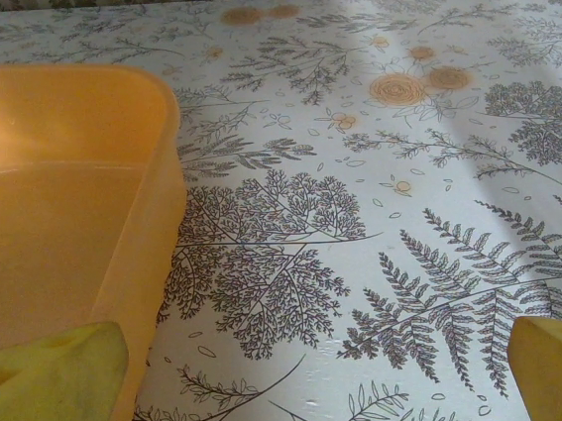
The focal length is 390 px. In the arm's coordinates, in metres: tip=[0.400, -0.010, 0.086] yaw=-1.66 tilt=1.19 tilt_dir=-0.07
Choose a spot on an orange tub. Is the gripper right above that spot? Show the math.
Orange tub: at (88, 186)
Where the gripper would land: (325, 414)
Gap right in the image ≈ -0.132 m
Gap up in the image ≈ 0.117 m
Image right, in the arm's axes = (cos(yaw), sin(yaw)) = (cos(-1.66), sin(-1.66)) = (-0.089, -0.996)
Image up, in the arm's axes = (-sin(yaw), cos(yaw)) = (0.996, -0.089)
Move = gap right × image right + gap up × image up = -0.132 × (-0.089, -0.996) + 0.117 × (0.996, -0.089) = (0.128, 0.121) m
Goal = tip + move = (0.400, -0.010) + (0.128, 0.121) = (0.528, 0.111) m
Length of the move = √(0.128² + 0.121²) = 0.176 m
Lined up (within 0.02 m)? 0.176 ≥ 0.02, so no
